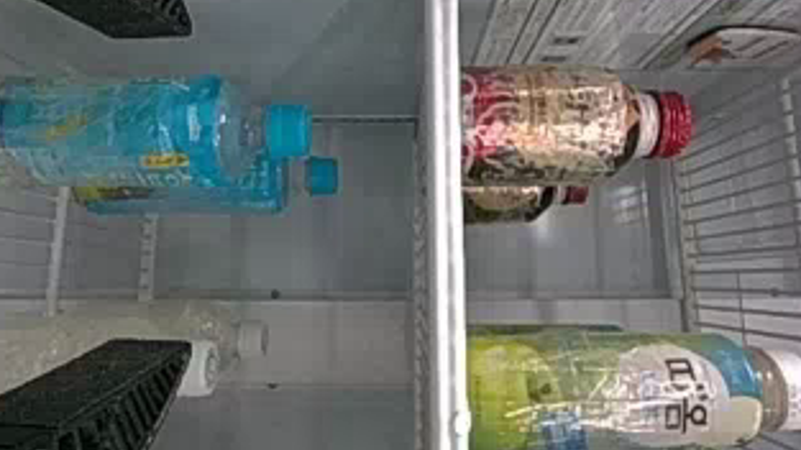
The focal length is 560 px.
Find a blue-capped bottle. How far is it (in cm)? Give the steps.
Pixel: (57, 131)
Edge pixels: (121, 83), (121, 185)
Size in the image = 185 - 83 = 102 px
Real size ≈ 5.8 cm
Distance = focal length · real size / size in the image = 560 · 5.8 / 102 = 31.8 cm
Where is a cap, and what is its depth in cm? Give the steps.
Pixel: (287, 121)
Edge pixels: (287, 106), (287, 157)
Size in the image = 157 - 106 = 51 px
Real size ≈ 2.8 cm
Distance = focal length · real size / size in the image = 560 · 2.8 / 51 = 30.7 cm
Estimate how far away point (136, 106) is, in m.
0.292
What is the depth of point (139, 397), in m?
0.138
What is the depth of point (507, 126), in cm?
27.7
